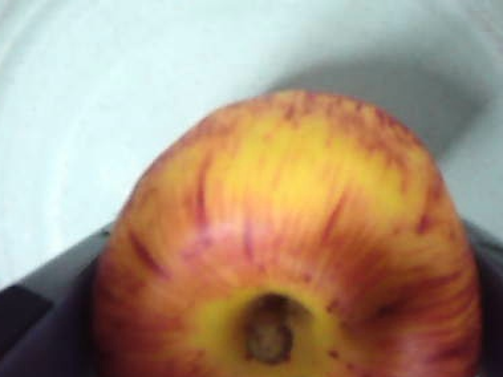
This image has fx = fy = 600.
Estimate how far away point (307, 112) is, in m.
0.091
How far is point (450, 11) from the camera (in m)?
0.137
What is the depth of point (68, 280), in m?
0.092
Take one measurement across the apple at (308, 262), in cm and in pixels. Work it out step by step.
True size ≈ 5.6 cm
Opposite edges: (100, 262), (474, 262)
Size in pixels = 474 - 100 = 374 px
